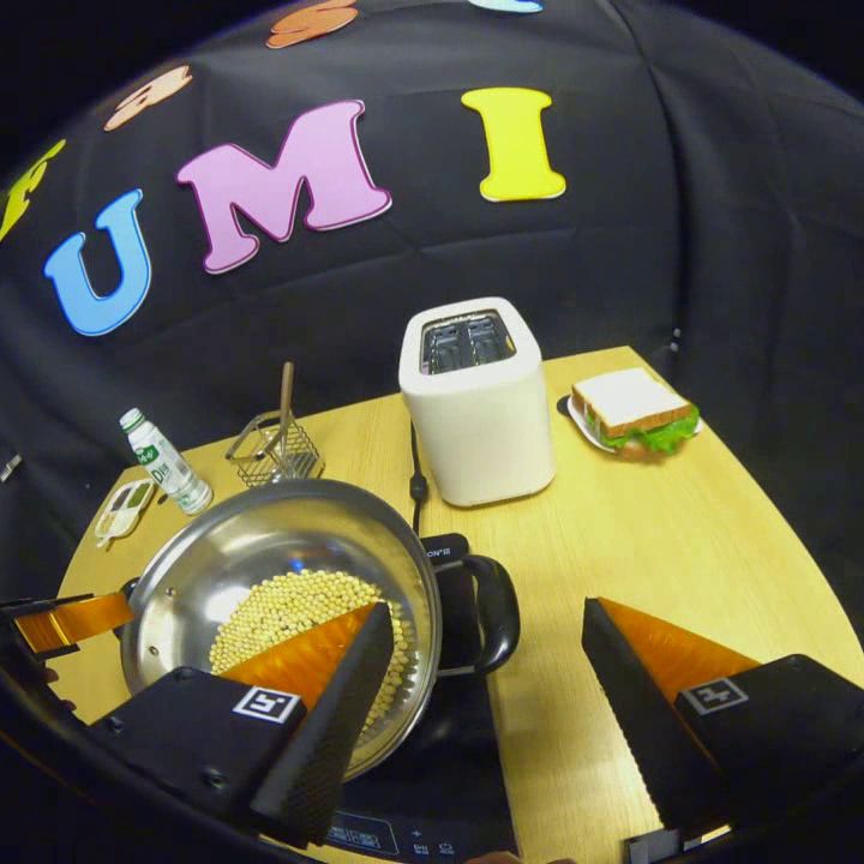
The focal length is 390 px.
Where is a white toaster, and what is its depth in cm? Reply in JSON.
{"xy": [474, 403], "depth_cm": 29.8}
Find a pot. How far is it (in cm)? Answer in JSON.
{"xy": [277, 547], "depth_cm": 26.6}
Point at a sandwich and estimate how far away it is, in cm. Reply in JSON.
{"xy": [634, 408], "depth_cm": 37.4}
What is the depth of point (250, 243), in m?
0.503
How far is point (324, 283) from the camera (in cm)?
60.0
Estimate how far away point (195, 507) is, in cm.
47.1
